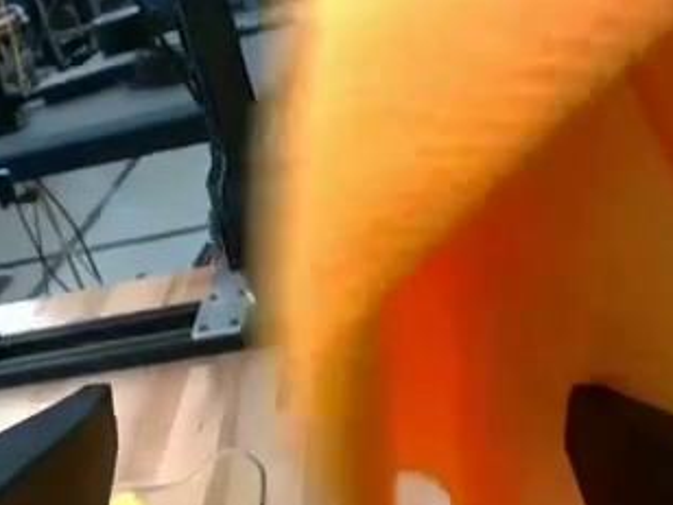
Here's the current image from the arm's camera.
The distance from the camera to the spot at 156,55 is 1076 mm.
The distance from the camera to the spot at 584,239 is 105 mm.
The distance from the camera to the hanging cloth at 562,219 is 105 mm.
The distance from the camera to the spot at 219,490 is 500 mm.
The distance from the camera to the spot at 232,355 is 648 mm.
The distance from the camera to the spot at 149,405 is 609 mm.
